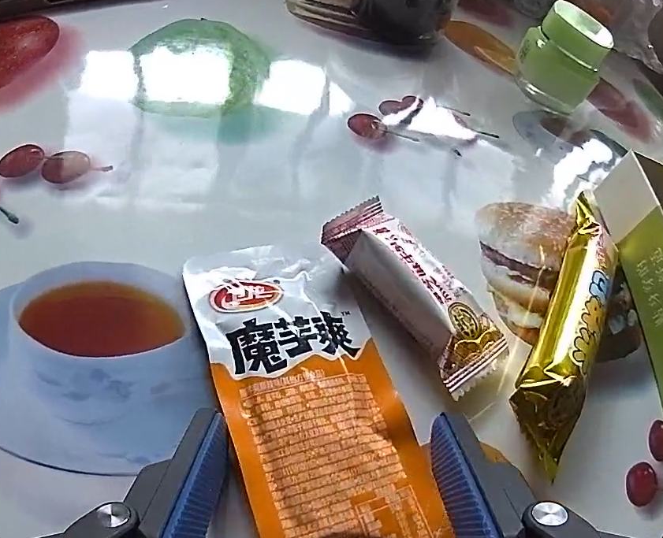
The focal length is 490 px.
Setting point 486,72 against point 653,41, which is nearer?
point 486,72

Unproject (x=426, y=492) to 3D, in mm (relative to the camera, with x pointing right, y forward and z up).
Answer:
(27, 126, -63)

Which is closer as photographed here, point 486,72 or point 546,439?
point 546,439

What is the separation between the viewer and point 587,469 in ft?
0.488

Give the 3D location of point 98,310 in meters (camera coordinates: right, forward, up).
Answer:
(-0.071, 0.135, -0.012)

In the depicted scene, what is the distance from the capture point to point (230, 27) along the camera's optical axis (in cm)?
24.3

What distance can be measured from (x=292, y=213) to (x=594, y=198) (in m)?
0.171

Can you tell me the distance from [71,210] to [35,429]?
0.254 ft

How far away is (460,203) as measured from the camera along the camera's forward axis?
0.206 meters

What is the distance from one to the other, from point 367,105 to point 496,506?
195mm

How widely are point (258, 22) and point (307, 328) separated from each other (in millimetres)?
196

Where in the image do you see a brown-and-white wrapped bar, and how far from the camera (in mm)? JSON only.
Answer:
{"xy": [424, 306], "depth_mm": 148}

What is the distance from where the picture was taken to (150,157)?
174 mm

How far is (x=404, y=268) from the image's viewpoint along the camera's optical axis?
0.499 ft

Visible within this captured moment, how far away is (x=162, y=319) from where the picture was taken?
140 millimetres

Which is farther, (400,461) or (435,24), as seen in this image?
(435,24)

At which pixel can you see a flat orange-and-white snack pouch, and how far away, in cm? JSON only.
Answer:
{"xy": [320, 439], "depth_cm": 12.4}

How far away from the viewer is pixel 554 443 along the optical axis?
5.44 inches

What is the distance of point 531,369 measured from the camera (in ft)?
0.487

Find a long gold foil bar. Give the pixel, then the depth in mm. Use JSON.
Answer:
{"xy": [565, 343], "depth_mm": 148}
